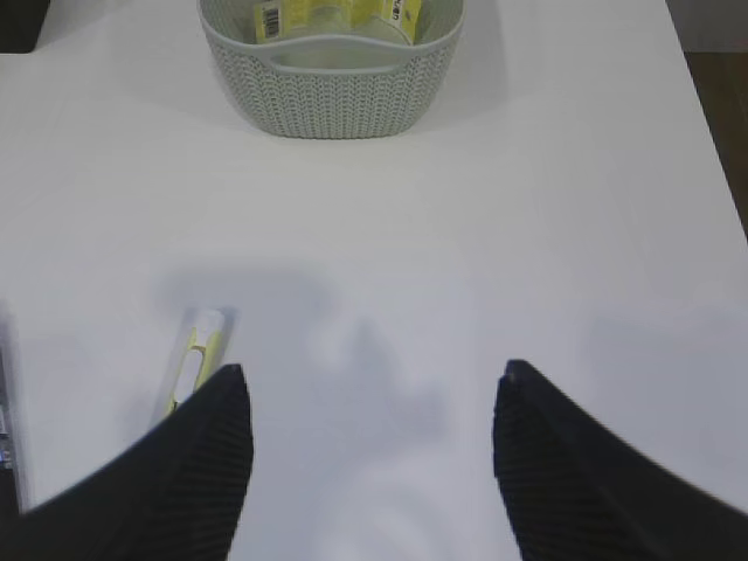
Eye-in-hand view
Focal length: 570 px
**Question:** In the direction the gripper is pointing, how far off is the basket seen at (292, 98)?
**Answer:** 0.246 m

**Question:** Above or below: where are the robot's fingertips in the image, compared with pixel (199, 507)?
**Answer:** above

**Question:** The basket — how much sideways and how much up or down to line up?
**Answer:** left by 0.041 m, up by 0.019 m

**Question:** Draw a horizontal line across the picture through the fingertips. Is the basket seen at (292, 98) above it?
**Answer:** yes

